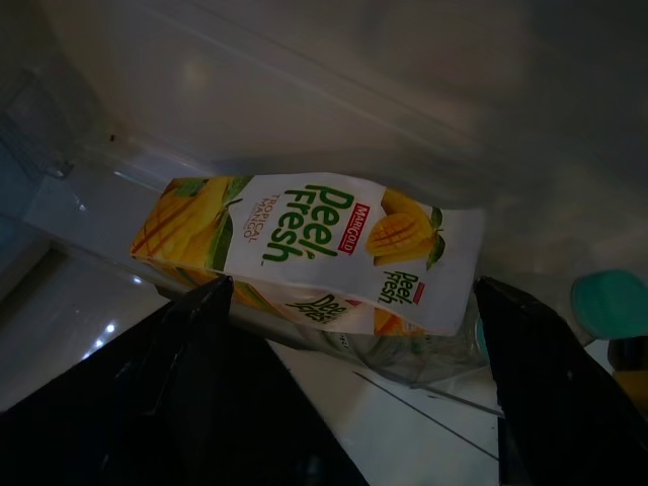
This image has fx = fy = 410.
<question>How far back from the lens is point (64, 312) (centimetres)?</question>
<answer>Depth: 59.4 cm.</answer>
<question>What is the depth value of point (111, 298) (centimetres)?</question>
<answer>Close to 61.5 cm.</answer>
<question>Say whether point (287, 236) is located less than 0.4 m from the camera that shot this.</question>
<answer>Yes</answer>
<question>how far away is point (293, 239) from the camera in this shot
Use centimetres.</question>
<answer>About 20.0 cm from the camera.</answer>
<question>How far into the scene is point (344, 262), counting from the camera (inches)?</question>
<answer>About 7.5 in from the camera.</answer>
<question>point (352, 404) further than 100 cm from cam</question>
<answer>No</answer>
